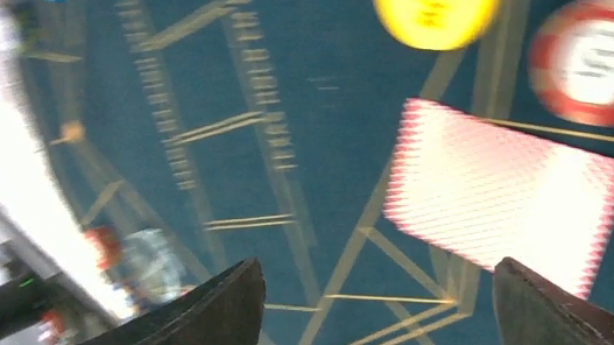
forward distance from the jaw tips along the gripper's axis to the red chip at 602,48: 6 cm
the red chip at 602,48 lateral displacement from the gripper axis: 7 cm right
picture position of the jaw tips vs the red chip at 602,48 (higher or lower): lower
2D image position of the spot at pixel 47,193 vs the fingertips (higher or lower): higher
